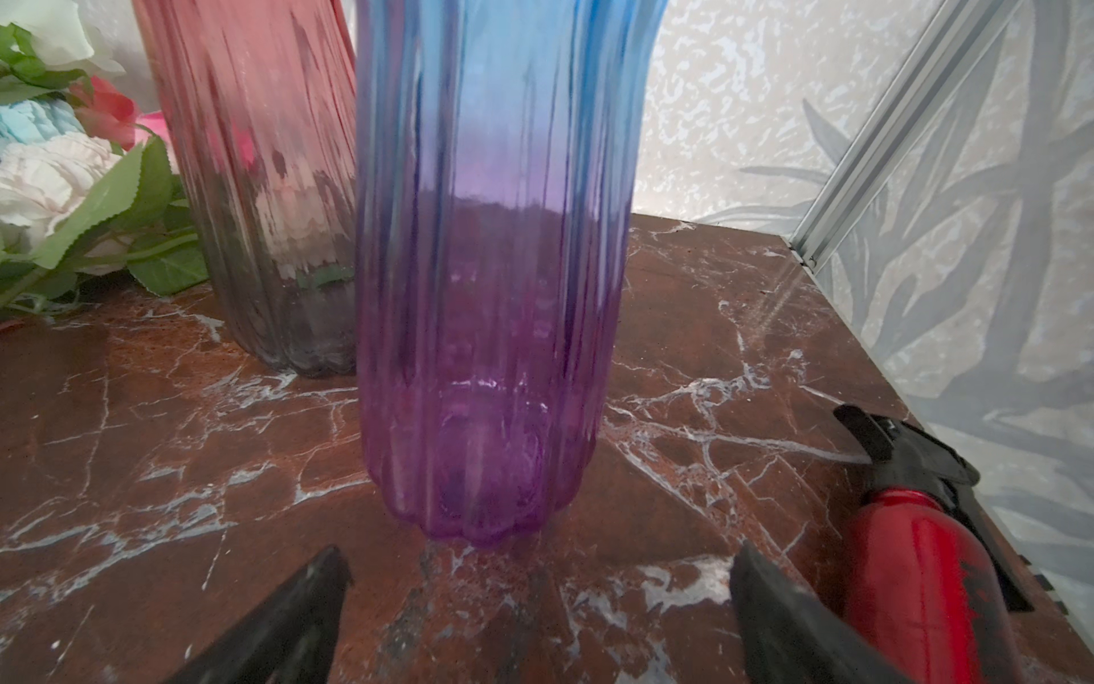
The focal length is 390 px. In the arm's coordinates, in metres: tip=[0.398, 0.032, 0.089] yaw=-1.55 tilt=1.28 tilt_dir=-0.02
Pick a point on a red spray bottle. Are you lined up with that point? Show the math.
Red spray bottle: at (912, 569)
Where the gripper would land if it went straight down: (502, 644)
Error right in the image ≈ 0.158 m
Error up in the image ≈ 0.018 m
Image right, in the arm's axes = (cos(yaw), sin(yaw)) = (cos(-1.55), sin(-1.55)) = (0.021, -1.000)
Image up, in the arm's axes = (-sin(yaw), cos(yaw)) = (1.000, 0.021)
Move = error right * image right + error up * image up = 0.158 * (0.021, -1.000) + 0.018 * (1.000, 0.021) = (0.021, -0.158) m
New position = tip + move = (0.398, 0.032) + (0.021, -0.158) = (0.419, -0.126) m
Distance to move = sqrt(0.021^2 + (-0.158)^2) = 0.159 m
Lined up (within 0.02 m)? 0.159 >= 0.02, so no
